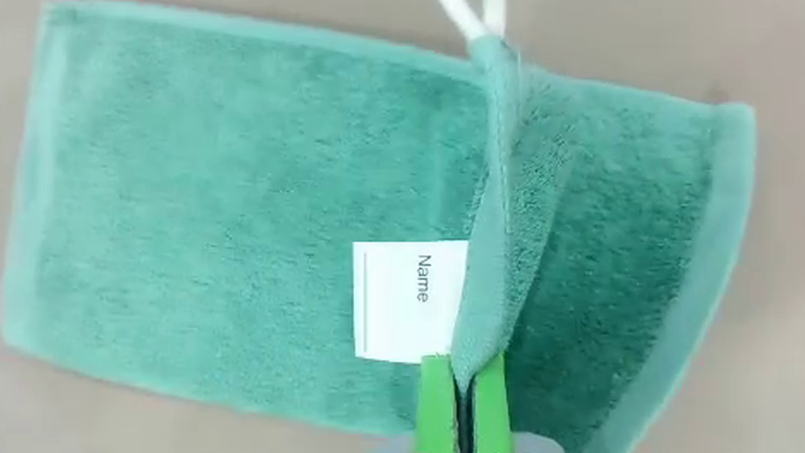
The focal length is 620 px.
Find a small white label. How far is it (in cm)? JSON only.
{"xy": [407, 283], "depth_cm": 14.5}
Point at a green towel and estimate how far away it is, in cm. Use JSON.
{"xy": [210, 155], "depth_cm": 26.0}
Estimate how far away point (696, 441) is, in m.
0.296
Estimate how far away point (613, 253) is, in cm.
26.7
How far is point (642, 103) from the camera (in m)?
0.256
